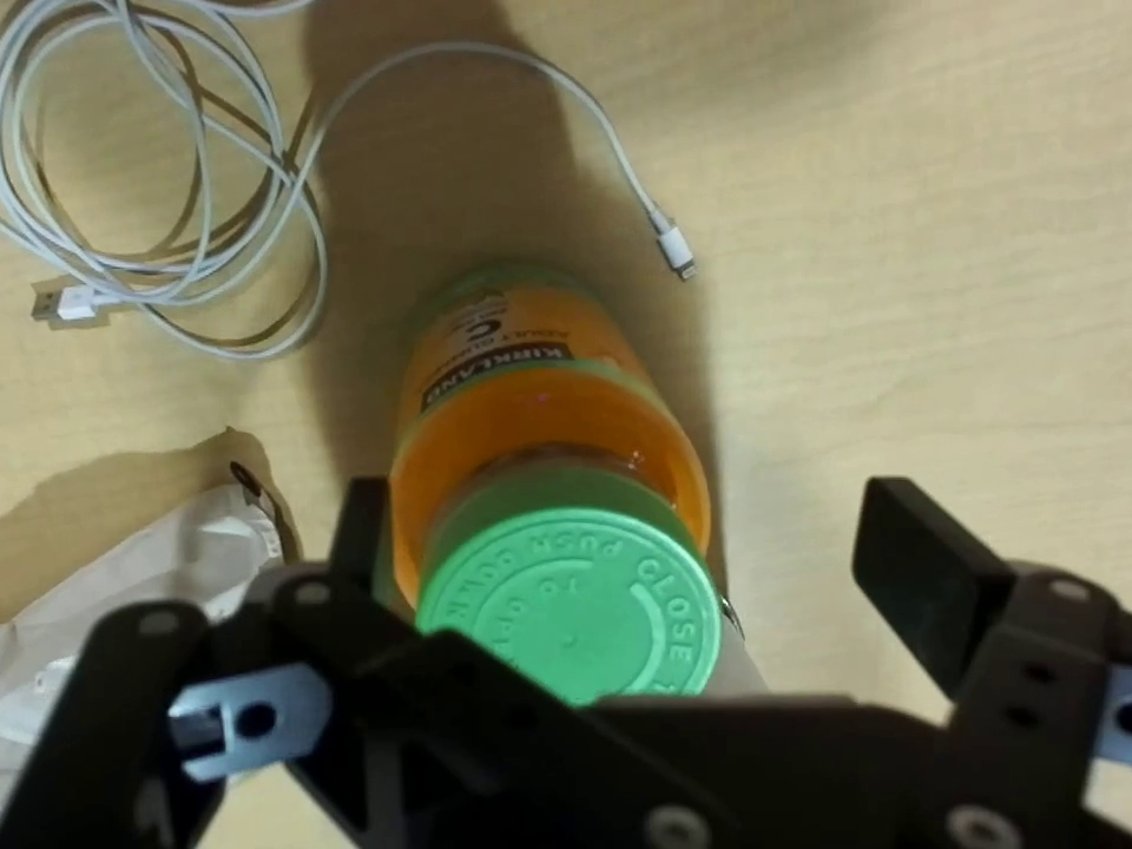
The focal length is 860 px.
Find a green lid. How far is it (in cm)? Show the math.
Position in the image: (564, 576)
Endpoints: (446, 515), (717, 648)
Apparent size = sqrt((717 - 446)**2 + (648 - 515)**2) = 302 px
Physical size ~ 6.8 cm
Distance from the camera = focal length * physical size / apparent size = 860 * 6.8 / 302 = 19.4 cm
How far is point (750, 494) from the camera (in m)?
0.39
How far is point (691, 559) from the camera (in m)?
0.19
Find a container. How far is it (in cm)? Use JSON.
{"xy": [553, 508], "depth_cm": 18.6}
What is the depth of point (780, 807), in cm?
8.2
